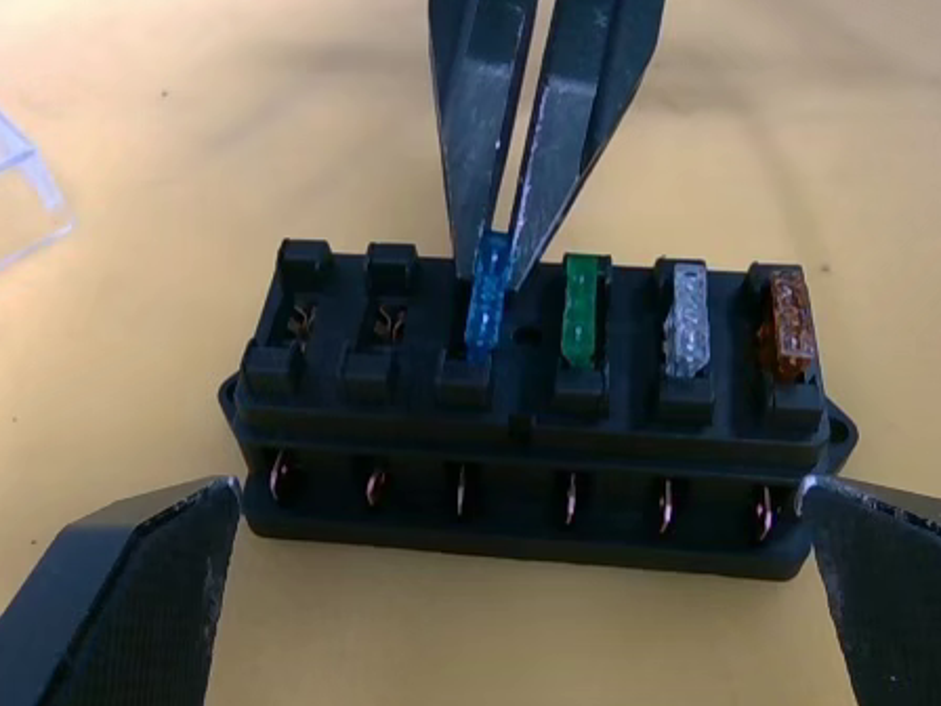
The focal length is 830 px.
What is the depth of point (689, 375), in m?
0.116
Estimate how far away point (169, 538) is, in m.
0.079
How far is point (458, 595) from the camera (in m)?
0.135
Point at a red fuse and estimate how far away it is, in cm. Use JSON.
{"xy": [788, 349], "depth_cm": 11.5}
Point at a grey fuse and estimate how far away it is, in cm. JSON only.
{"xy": [685, 349], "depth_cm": 11.8}
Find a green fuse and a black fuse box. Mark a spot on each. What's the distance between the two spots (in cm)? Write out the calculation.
Green fuse: pixel (582, 270), depth ≈ 12.5 cm
Black fuse box: pixel (383, 440), depth ≈ 12.4 cm
Difference across the image ≈ 4.0 cm
Depth difference = 12.5 - 12.4 = 0.1 cm
Straight-line distance = sqrt(difference across the image^2 + depth difference^2) = sqrt(4.0^2 + 0.1^2) = 4.0 cm
